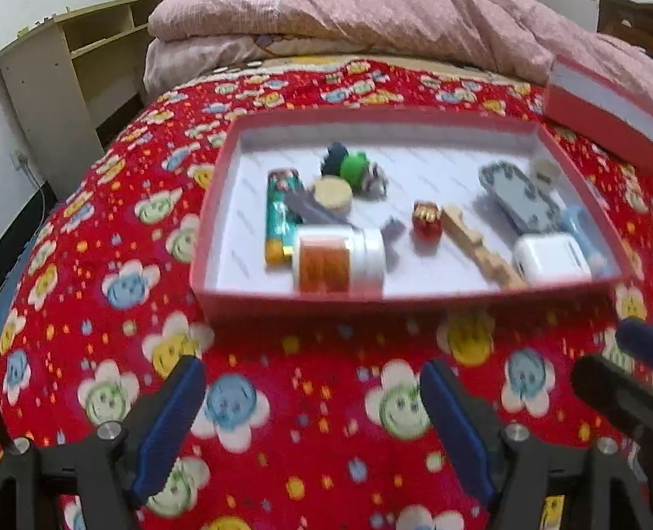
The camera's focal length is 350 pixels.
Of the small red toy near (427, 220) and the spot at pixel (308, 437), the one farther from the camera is the small red toy near (427, 220).
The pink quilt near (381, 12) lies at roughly 56.4 centimetres from the camera.
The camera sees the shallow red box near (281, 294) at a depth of 15.5 centimetres.
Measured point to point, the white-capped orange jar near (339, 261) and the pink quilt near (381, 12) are 67.1 centimetres apart.
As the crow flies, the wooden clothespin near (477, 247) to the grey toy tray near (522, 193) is 6.4 centimetres.
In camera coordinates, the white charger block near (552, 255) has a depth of 18.3 centimetres.
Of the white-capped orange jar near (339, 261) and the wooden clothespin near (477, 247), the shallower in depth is the white-capped orange jar.
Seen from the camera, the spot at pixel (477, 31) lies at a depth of 56.5 centimetres.
